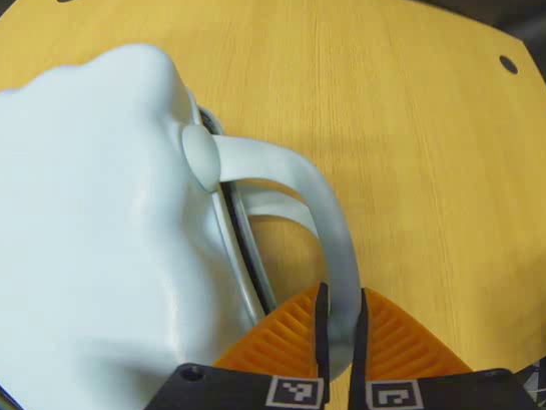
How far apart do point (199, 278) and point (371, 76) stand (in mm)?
346

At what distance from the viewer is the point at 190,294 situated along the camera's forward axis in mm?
136

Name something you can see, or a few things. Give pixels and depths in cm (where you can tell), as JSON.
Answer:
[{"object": "wooden table", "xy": [429, 178], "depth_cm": 33.5}, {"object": "pale blue hard-shell suitcase", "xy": [68, 239]}]

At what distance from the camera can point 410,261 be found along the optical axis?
305mm

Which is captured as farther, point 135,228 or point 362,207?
point 362,207

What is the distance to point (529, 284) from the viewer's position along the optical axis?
329 mm

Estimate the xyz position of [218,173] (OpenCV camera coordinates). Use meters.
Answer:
(-0.028, -0.017, 0.162)

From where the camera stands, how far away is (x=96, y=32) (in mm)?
310

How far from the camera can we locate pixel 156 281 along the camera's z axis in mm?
133

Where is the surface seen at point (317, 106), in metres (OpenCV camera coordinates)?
(0.046, -0.121, 0.331)

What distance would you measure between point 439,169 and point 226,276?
29.7 cm

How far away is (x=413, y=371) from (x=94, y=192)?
15.4 cm

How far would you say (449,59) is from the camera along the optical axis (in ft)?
1.332

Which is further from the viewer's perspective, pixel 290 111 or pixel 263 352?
pixel 290 111

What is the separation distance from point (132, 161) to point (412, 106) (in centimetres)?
34.5

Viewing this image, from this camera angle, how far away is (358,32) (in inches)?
14.93

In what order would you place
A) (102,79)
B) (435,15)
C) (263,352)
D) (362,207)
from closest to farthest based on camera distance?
(263,352) < (102,79) < (362,207) < (435,15)

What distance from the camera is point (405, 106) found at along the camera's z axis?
356 mm
